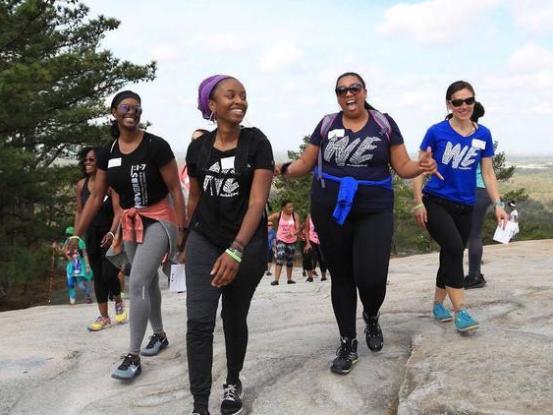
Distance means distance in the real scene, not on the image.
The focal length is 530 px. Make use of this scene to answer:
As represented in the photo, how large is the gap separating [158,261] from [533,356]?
8.57 feet

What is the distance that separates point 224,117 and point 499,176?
127 ft

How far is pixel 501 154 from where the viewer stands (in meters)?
39.6

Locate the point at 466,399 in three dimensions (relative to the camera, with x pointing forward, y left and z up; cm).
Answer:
(274, -98, -99)

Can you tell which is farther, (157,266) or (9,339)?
(9,339)

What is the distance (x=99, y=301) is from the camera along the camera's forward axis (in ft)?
17.9

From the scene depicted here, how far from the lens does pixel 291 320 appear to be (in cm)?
543

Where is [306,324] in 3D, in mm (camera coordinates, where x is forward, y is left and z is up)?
(5172, -297, -1138)

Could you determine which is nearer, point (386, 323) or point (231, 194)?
point (231, 194)

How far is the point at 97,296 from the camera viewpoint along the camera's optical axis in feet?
17.6

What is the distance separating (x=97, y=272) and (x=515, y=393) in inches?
156

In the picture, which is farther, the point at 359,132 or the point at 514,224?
the point at 514,224

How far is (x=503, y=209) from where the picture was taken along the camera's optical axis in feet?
14.0

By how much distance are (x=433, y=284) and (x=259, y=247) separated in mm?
4035

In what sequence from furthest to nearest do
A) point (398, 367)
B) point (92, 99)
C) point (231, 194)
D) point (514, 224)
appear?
point (92, 99), point (514, 224), point (398, 367), point (231, 194)

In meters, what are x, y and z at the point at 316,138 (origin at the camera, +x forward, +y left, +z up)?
(3.54, -0.27, 0.46)

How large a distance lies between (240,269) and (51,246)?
528 inches

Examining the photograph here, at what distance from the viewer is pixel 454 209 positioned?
4013 mm

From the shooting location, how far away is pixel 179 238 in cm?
381

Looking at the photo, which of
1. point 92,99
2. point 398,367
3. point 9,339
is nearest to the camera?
point 398,367

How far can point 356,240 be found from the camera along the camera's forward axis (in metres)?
3.42

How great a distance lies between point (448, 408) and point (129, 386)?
2.20m

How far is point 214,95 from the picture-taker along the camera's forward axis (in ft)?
10.0
